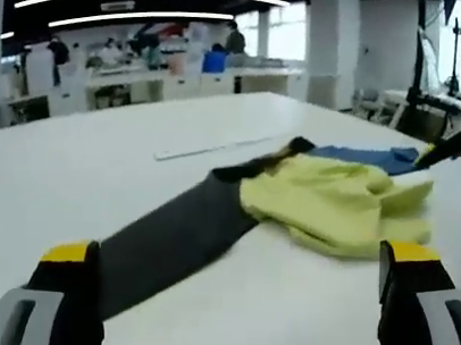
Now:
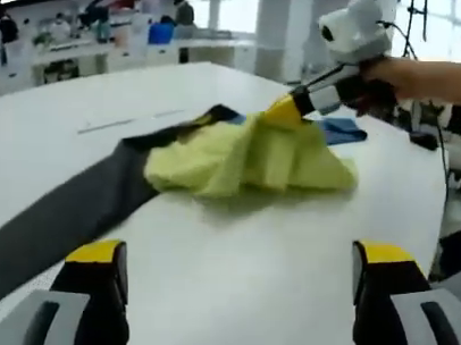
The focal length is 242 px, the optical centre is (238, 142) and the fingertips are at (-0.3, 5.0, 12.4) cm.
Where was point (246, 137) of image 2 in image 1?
[332, 170]
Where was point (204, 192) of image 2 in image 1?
[299, 222]
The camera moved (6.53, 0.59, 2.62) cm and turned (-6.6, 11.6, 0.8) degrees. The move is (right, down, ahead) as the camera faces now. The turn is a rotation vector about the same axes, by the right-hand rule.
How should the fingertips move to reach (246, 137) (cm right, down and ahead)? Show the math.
Same point in image 1: (332, 170)
Lens distortion: too large to triangulate
Depth ≈ 28.6 cm
Right of the camera = (x − centre x) × depth ÷ focal length = (246 − 238) × 28.6 ÷ 242 = 0.9 cm
Down from the camera = (y − centre y) × depth ÷ focal length = (137 − 142) × 28.6 ÷ 242 = -0.6 cm
Offset = (right, down, depth) − fingertips = (0.9, -0.6, 28.6) − (-0.3, 5.0, 12.4) = (1.2, -5.6, 16.2) cm
If I closed now, would that point be between the fingertips? no
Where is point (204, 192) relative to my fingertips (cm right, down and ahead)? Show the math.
Same point in image 1: (299, 222)
Lens distortion: too large to triangulate
Depth ≈ 27.9 cm
Right of the camera = (x − centre x) × depth ÷ focal length = (204 − 238) × 27.9 ÷ 242 = -3.9 cm
Down from the camera = (y − centre y) × depth ÷ focal length = (192 − 142) × 27.9 ÷ 242 = 5.8 cm
Offset = (right, down, depth) − fingertips = (-3.9, 5.8, 27.9) − (-0.3, 5.0, 12.4) = (-3.6, 0.8, 15.5) cm
If I closed now, would that point be between the fingertips? no
